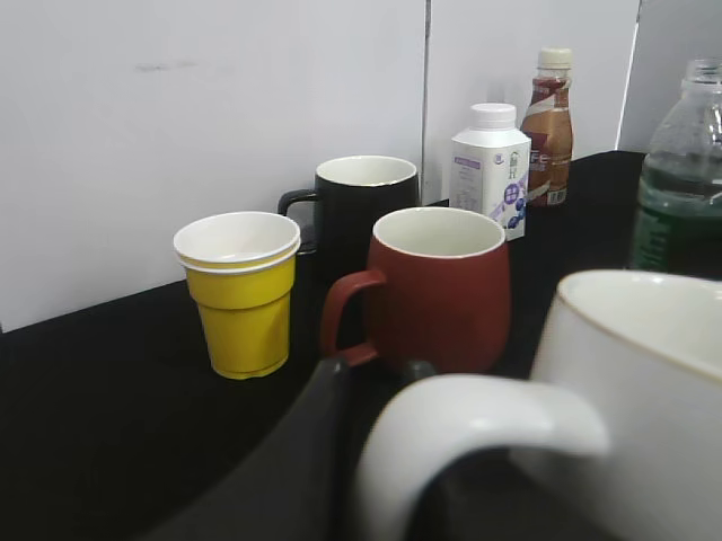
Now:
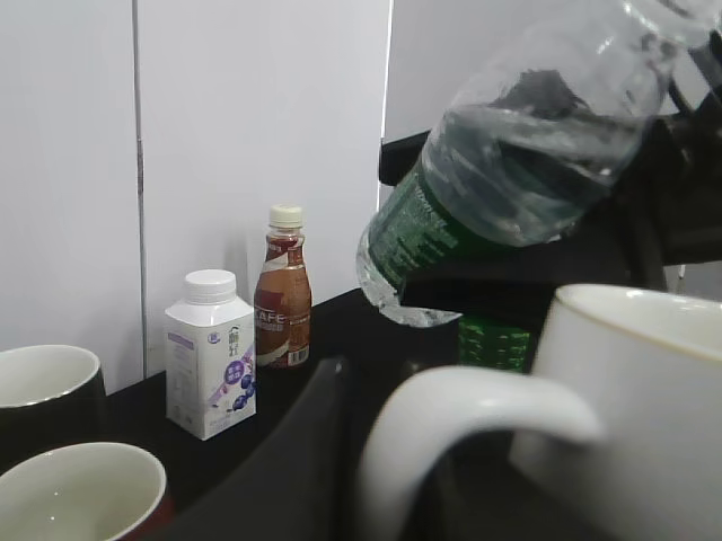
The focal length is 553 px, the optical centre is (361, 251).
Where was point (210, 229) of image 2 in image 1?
[477, 76]
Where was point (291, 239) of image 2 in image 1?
[559, 81]
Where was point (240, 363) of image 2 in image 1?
[517, 186]
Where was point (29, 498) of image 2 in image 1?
[397, 238]
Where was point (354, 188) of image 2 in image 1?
[610, 43]
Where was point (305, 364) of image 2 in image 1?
[561, 205]
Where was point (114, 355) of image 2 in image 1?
hidden
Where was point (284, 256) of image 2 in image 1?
[552, 98]
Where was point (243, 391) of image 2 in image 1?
[516, 213]
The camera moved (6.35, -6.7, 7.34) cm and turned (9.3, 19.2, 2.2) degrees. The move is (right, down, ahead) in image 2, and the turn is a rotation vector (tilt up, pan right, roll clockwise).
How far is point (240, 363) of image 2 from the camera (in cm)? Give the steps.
Same point in image 1: (517, 186)
Lens distortion: small
Without the rotation = (517, 186) rotated by (-9.3, -19.2, -2.2) degrees = (326, 275)
Parallax in y = 275 - 363 = -88 px
Pixels from centre = 275 - 251 = 24 px
Depth = (focal length × move down - pixels from centre × move ahead) / parallax = (553 × (-6.7) - 24 × 7.34) / (-88) = (-3705.1 - 176.16) / (-88) = -3881.26 / (-88) = 44.1 cm
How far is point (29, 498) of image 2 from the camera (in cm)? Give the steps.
Same point in image 1: (397, 238)
Lens distortion: small
Without the rotation = (397, 238) rotated by (-9.3, -19.2, -2.2) degrees = (208, 333)
Parallax in x = 208 - 29 = 179 px
Pixels from centre = 208 - 361 = -153 px
Depth = (focal length × move right - pixels from centre × move ahead) / parallax = (553 × 6.35 - (-153) × 7.34) / 179 = (3511.55 - (-1123.02)) / 179 = 4634.57 / 179 = 25.9 cm
